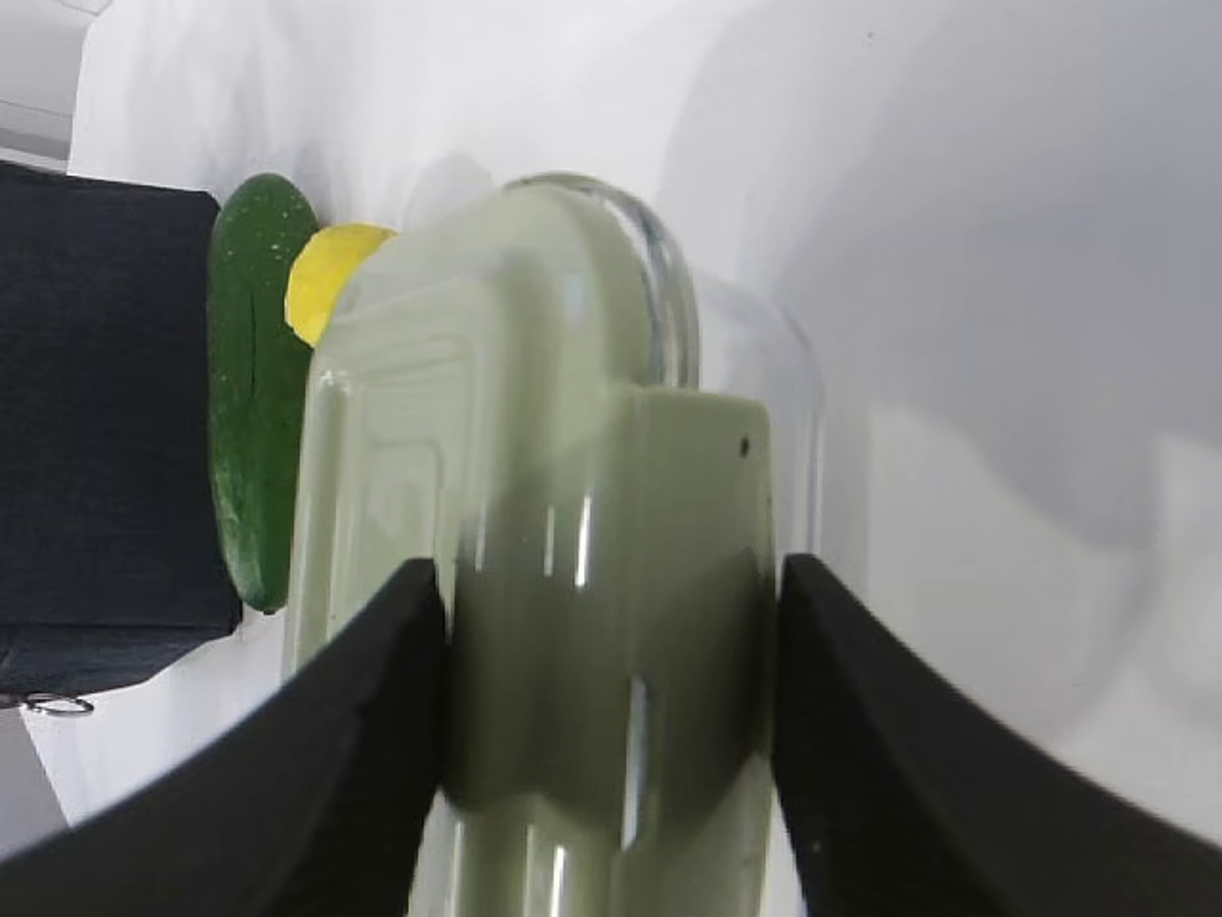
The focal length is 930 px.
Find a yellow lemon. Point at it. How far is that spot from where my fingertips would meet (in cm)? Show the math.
Where the fingertips would meet: pixel (606, 621), depth ≈ 12.1 cm
Yellow lemon: pixel (337, 249), depth ≈ 29.7 cm
Forward = object depth - fingertip depth = 29.7 - 12.1 = 17.6 cm
Right of the fingertips ≈ -8.7 cm
Down from the fingertips ≈ -8.1 cm
Distance = √(forward² + right² + down²) = √(17.6² + (-8.7)² + (-8.1)²) = 21.2 cm
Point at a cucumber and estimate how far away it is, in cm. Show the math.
Location: (264, 224)
Opposite edges: (242, 599), (267, 174)
Size in the image = √((267 - 242)² + (599 - 174)²) = 426 px
True size ≈ 17.5 cm
Depth = focal length × true size / size in the image = 930 × 17.5 / 426 = 38.2 cm
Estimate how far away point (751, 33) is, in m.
0.226
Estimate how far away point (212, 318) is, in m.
0.374
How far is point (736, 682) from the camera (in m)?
0.107
